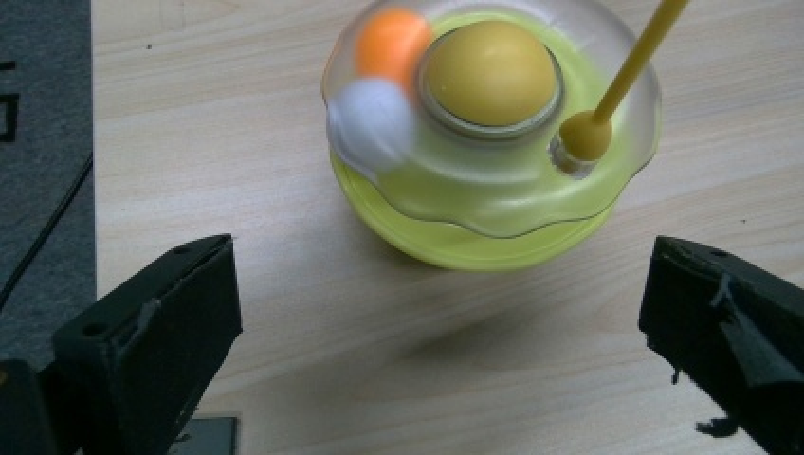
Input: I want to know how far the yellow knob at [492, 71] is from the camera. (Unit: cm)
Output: Approx. 9.5 cm.
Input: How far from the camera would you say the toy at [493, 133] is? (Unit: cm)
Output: Approx. 9.5 cm.
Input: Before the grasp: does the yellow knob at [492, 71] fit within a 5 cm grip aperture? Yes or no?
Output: Yes.
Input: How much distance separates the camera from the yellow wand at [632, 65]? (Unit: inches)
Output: Approx. 2.6 in.
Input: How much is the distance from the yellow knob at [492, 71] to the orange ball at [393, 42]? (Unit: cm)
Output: Approx. 2.9 cm.
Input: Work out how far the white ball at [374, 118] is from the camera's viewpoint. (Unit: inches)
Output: Approx. 4.0 in.
